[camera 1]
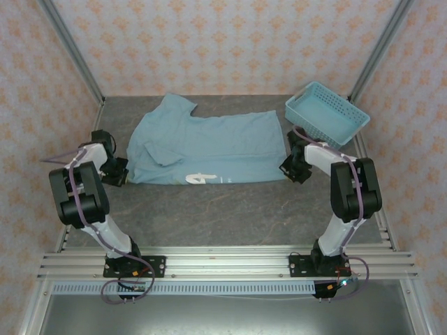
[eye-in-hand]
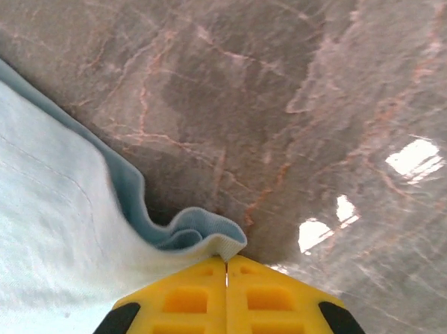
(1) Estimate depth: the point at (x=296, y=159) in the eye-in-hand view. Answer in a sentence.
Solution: Seen from the camera, the point at (x=296, y=159) in the eye-in-hand view lies at a depth of 8.1 centimetres.
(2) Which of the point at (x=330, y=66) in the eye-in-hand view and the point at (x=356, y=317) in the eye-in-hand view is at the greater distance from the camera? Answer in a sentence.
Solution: Comparing the point at (x=330, y=66) in the eye-in-hand view with the point at (x=356, y=317) in the eye-in-hand view, the object at greater depth is the point at (x=356, y=317) in the eye-in-hand view.
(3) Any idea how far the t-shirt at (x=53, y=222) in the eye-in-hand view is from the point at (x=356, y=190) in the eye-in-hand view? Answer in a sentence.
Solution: The straight-line distance between the t-shirt at (x=53, y=222) in the eye-in-hand view and the point at (x=356, y=190) in the eye-in-hand view is 9.7 centimetres.
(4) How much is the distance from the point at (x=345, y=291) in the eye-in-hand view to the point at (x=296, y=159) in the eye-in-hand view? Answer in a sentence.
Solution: The 3D distance between the point at (x=345, y=291) in the eye-in-hand view and the point at (x=296, y=159) in the eye-in-hand view comes to 5.0 centimetres.
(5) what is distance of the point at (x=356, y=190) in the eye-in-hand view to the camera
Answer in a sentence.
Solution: The point at (x=356, y=190) in the eye-in-hand view has a depth from the camera of 8.3 centimetres.
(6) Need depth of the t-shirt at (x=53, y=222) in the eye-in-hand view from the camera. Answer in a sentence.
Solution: The t-shirt at (x=53, y=222) in the eye-in-hand view sits 9.8 centimetres from the camera.
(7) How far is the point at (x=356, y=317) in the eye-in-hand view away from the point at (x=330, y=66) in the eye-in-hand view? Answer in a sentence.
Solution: The distance from the point at (x=356, y=317) in the eye-in-hand view to the point at (x=330, y=66) in the eye-in-hand view is 8.4 centimetres.
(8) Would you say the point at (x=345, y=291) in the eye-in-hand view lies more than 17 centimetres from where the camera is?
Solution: nope
